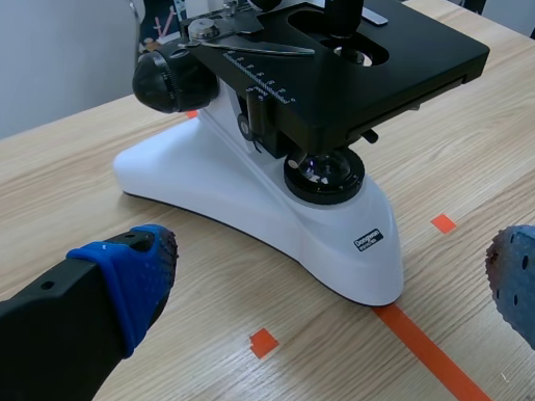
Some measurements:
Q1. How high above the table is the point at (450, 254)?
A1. Around 0.0cm.

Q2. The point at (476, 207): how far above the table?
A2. Around 0.0cm.

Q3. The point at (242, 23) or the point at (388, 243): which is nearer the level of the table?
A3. The point at (388, 243).

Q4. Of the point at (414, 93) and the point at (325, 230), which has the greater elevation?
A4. The point at (414, 93).

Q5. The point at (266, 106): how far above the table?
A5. Around 17.7cm.

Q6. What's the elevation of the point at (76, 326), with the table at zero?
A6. Around 22.8cm.

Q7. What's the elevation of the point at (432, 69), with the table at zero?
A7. Around 18.5cm.

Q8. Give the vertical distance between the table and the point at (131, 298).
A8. Around 21.7cm.

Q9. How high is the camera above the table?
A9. Around 30.2cm.

